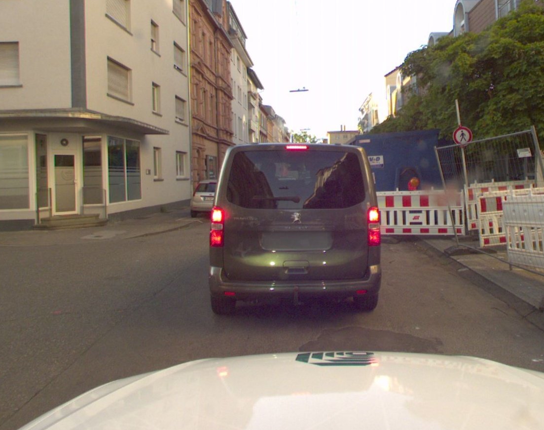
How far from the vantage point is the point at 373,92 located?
7316 centimetres

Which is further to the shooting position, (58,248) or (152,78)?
(152,78)

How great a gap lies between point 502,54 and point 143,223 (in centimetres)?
1238

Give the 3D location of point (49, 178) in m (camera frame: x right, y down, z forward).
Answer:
(-6.97, -1.21, 16.21)

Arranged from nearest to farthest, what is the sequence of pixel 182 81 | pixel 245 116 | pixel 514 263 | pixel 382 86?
pixel 514 263 → pixel 182 81 → pixel 245 116 → pixel 382 86

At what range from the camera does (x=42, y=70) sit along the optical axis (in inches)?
591

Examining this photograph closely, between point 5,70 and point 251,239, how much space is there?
44.9ft

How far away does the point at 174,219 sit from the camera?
59.6ft

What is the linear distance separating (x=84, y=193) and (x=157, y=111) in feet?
22.3

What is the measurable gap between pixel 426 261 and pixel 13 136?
13046 millimetres

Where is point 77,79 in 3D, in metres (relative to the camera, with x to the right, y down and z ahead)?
(-5.74, -4.08, 14.93)

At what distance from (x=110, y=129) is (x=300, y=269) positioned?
45.2ft

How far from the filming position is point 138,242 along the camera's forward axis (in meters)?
12.1

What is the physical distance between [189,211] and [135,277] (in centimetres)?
1439

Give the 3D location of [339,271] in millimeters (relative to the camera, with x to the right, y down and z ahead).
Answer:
(714, 559, 4892)

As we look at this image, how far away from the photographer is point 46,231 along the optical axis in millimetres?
15336

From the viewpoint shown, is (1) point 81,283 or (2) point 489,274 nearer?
(2) point 489,274

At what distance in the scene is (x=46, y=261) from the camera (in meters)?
9.81

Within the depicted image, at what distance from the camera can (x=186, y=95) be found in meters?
26.6

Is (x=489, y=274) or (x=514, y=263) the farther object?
(x=514, y=263)

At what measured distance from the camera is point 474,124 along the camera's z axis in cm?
1047

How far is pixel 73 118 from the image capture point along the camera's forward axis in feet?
49.3

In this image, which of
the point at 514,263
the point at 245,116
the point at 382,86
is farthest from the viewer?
the point at 382,86
